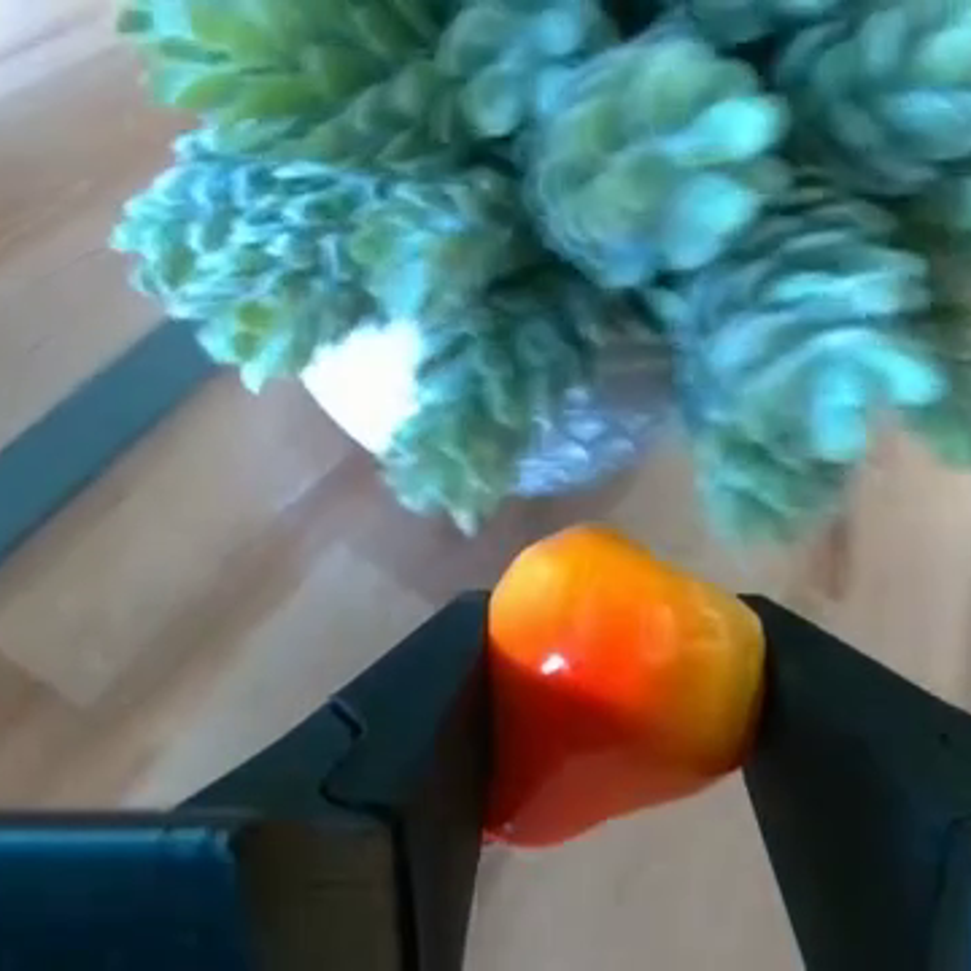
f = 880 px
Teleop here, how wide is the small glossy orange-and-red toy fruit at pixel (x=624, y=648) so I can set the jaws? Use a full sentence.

The small glossy orange-and-red toy fruit at pixel (x=624, y=648) measures 2.7 centimeters across.

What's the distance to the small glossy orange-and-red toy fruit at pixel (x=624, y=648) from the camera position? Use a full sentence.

The small glossy orange-and-red toy fruit at pixel (x=624, y=648) is at a depth of 8.4 centimeters.

